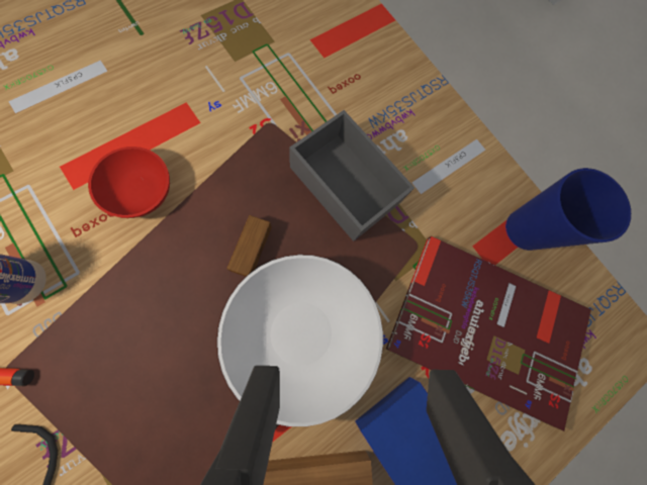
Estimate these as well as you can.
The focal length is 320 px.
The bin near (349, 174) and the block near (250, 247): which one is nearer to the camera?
Between the bin near (349, 174) and the block near (250, 247), the lens is nearest to the block.
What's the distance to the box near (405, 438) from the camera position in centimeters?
The distance from the camera to the box near (405, 438) is 33 cm.
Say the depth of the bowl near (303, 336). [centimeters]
The estimated depth of the bowl near (303, 336) from the camera is 37 cm.
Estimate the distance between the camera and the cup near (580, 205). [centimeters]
The cup near (580, 205) is at a depth of 38 cm.
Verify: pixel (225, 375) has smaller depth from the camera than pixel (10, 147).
Yes
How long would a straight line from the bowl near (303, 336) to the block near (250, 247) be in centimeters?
From the bowl near (303, 336) to the block near (250, 247) it is 12 cm.
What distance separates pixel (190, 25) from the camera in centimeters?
Pixel (190, 25) appears at a camera distance of 45 cm.
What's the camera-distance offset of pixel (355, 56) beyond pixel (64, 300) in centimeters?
The offset in depth of pixel (355, 56) relative to pixel (64, 300) is 11 cm.
